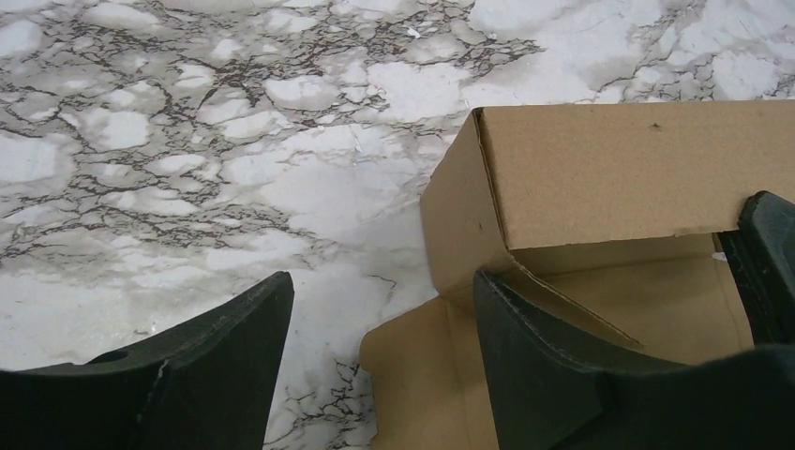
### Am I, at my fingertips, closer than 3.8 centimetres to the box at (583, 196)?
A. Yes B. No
B.

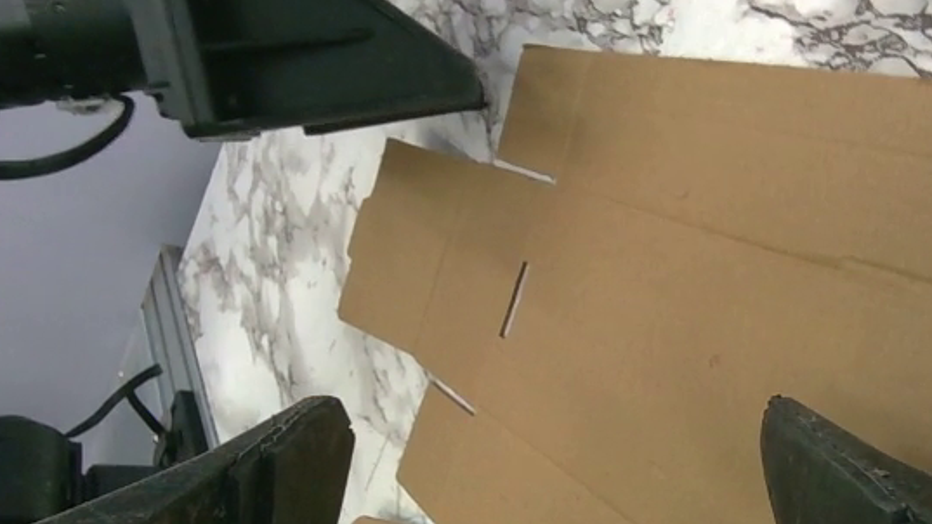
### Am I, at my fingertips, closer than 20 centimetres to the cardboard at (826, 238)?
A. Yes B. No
A.

